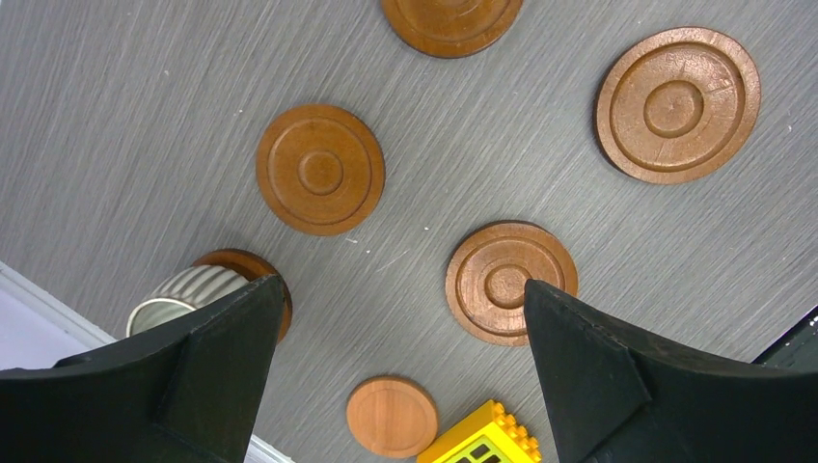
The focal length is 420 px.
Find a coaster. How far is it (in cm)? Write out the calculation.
Location: (680, 94)
Edge pixels: (597, 106), (759, 106)
Apparent span = 759 - 597 = 162 px
Physical span ≈ 11.0 cm
Depth = focal length × physical span / apparent span = 420 × 11.0 / 162 = 28.5 cm
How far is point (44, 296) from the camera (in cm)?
43.2
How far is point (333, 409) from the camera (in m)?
0.417
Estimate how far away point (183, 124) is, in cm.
36.4
